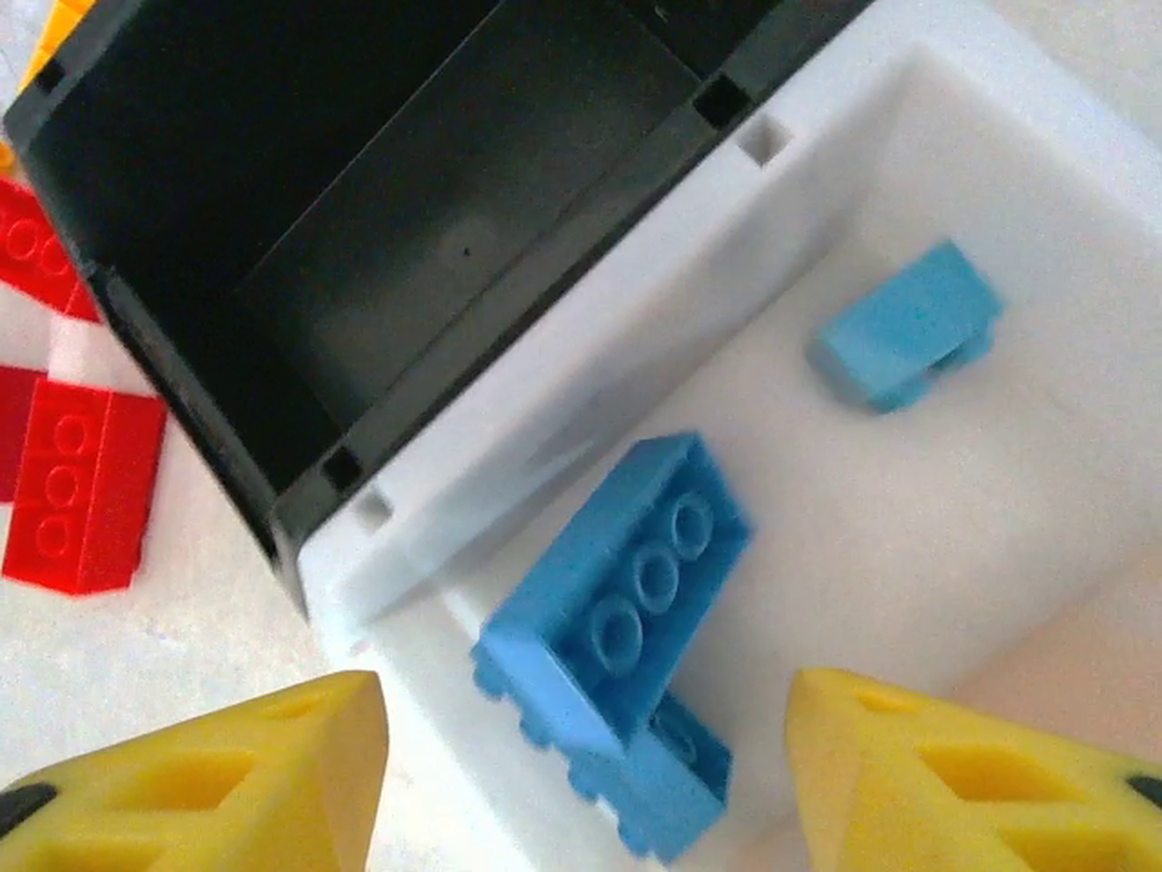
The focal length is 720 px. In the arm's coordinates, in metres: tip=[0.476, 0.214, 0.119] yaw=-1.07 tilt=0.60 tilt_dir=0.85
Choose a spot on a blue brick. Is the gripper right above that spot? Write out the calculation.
Blue brick: pixel (587, 640)
Going straight down, the gripper lands at: (637, 642)
Gap right in the image ≈ -0.008 m
Gap up in the image ≈ 0.001 m
Image right, in the arm's axes = (cos(yaw), sin(yaw)) = (cos(-1.07), sin(-1.07)) = (0.480, -0.877)
Image up, in the arm's axes = (-sin(yaw), cos(yaw)) = (0.877, 0.480)
Move = gap right · image right + gap up · image up = -0.008 · (0.480, -0.877) + 0.001 · (0.877, 0.480) = (-0.003, 0.007) m
New position = tip + move = (0.476, 0.214) + (-0.003, 0.007) = (0.473, 0.221) m
Length of the move = √((-0.003)² + 0.007²) = 0.008 m
Lined up (within 0.02 m)? 0.008 < 0.02, so yes
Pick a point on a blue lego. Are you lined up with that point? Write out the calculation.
Blue lego: pixel (921, 326)
Going straight down, the gripper lands at: (637, 642)
Gap right in the image ≈ 0.058 m
Gap up in the image ≈ 0.063 m
Image right, in the arm's axes = (cos(yaw), sin(yaw)) = (cos(-1.07), sin(-1.07)) = (0.480, -0.877)
Image up, in the arm's axes = (-sin(yaw), cos(yaw)) = (0.877, 0.480)
Move = gap right · image right + gap up · image up = 0.058 · (0.480, -0.877) + 0.063 · (0.877, 0.480) = (0.083, -0.021) m
New position = tip + move = (0.476, 0.214) + (0.083, -0.021) = (0.559, 0.193) m
Length of the move = √(0.083² + (-0.021)²) = 0.086 m
Lined up (within 0.02 m)? 0.086 ≥ 0.02, so no
